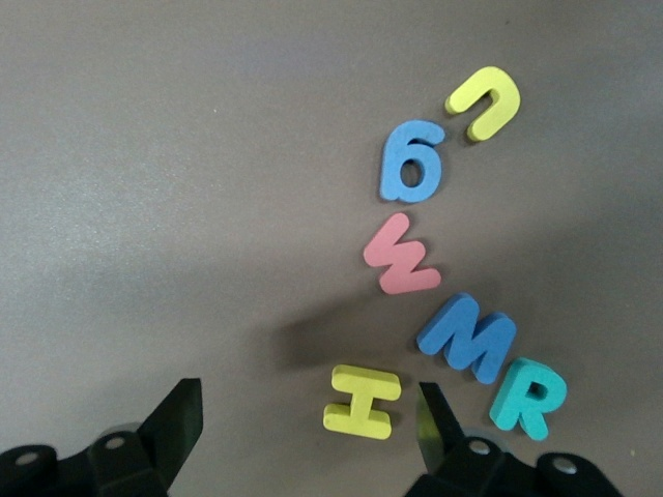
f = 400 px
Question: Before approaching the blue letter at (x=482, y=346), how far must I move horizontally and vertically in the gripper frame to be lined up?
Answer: 7.5cm to the right / 2.0cm up.

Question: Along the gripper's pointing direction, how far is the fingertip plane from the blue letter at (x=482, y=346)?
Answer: 1.2cm.

